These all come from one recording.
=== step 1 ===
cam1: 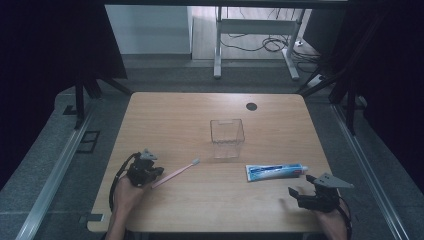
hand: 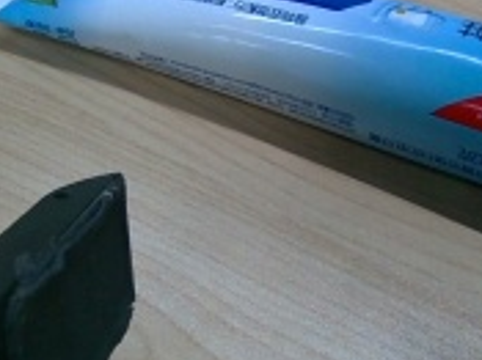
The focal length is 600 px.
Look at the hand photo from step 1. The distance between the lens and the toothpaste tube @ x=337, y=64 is 5.6 inches.
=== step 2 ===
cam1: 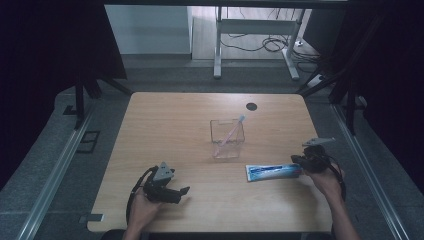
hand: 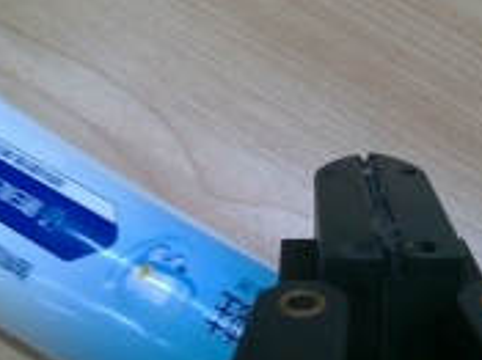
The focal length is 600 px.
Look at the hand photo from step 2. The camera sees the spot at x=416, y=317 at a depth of 3.0 inches.
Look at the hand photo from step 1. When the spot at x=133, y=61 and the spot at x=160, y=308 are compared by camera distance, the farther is the spot at x=133, y=61.
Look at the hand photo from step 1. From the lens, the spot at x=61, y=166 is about 6.6 inches away.
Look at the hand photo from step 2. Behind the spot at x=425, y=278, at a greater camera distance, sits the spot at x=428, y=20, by 3.5 inches.
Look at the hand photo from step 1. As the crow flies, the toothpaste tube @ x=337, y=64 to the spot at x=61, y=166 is 3.1 inches.
